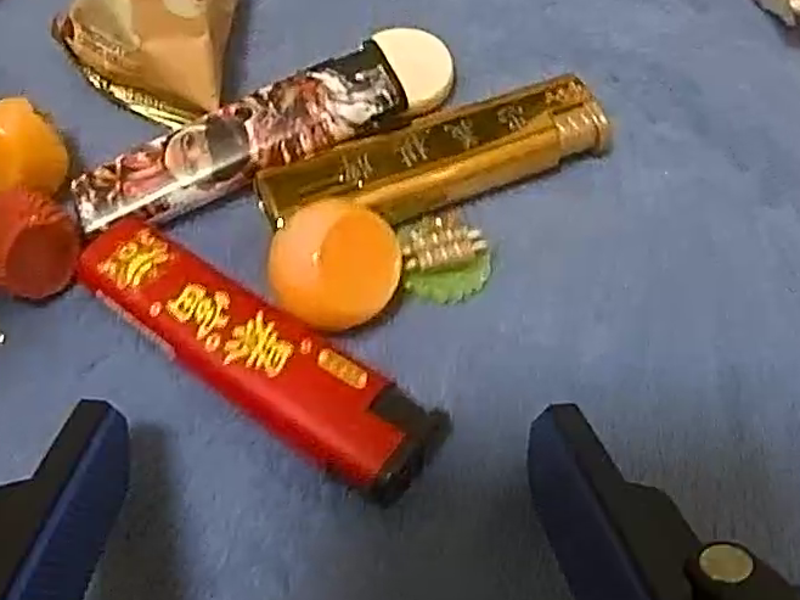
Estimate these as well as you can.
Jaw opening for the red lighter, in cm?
1.9 cm
